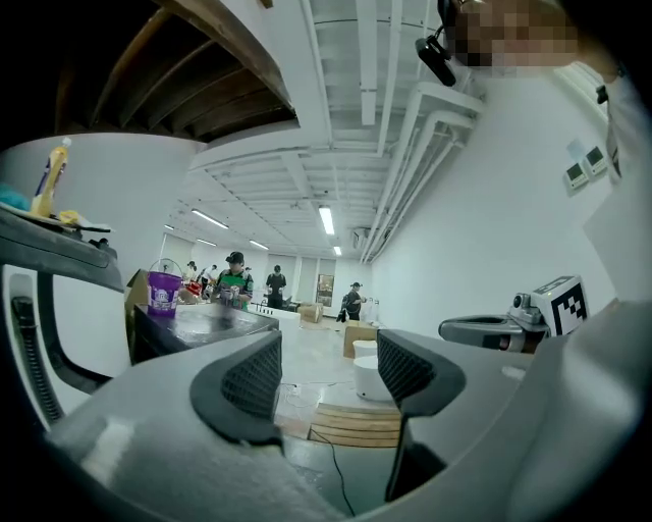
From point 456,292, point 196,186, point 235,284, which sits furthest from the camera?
point 196,186

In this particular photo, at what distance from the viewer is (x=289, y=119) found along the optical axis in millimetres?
1150

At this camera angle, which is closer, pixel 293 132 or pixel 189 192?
pixel 293 132

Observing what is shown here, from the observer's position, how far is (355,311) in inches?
151.83

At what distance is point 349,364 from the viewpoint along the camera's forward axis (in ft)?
7.976

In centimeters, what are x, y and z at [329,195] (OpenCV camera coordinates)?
(2.5, -107.3, 253.5)

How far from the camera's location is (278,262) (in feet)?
17.684

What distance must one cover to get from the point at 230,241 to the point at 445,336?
19.838ft

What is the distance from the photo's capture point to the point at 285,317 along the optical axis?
10.161ft

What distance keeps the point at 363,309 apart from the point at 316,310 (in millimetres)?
1595

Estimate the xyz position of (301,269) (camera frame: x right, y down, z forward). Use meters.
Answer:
(-0.934, 0.417, 5.244)

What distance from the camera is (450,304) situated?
1069 millimetres

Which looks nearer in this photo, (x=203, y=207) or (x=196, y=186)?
(x=196, y=186)

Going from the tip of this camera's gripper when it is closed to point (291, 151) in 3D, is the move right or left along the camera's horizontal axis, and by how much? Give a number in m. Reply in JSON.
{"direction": "left", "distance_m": 0.375}

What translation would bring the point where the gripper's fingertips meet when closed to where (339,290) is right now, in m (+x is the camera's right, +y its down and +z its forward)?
(0.360, 0.977, 4.690)

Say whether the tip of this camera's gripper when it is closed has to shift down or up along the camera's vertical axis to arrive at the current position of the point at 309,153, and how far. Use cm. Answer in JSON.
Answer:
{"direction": "up", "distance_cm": 108.3}

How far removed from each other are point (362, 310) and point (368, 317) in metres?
0.258

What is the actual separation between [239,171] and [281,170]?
2.331 feet

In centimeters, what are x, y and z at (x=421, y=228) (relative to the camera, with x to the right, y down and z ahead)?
(120.5, -37.2, 180.2)

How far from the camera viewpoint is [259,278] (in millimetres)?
5021

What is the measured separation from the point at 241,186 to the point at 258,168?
26.90 inches

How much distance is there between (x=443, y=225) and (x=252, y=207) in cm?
350.5

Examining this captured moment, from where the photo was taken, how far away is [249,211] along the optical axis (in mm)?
3352

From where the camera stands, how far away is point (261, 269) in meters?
5.117

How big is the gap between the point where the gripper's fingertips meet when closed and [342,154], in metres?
1.544

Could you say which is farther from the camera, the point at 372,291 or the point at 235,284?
the point at 372,291

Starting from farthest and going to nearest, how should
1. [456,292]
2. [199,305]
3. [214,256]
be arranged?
1. [214,256]
2. [456,292]
3. [199,305]
